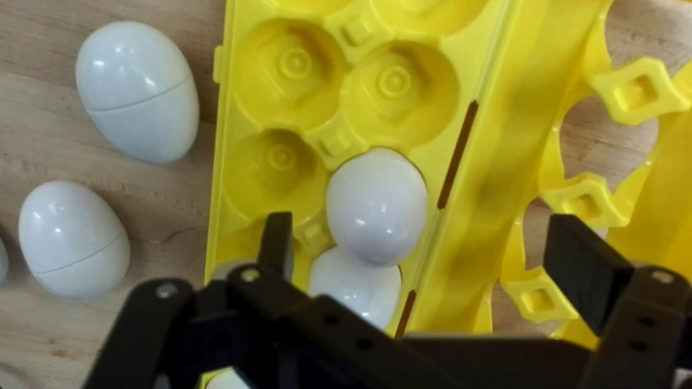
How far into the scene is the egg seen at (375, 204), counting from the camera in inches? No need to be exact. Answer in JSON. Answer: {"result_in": 8}
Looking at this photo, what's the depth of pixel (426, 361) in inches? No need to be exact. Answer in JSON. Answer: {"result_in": 3}
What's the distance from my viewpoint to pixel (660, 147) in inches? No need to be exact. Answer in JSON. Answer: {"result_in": 8}
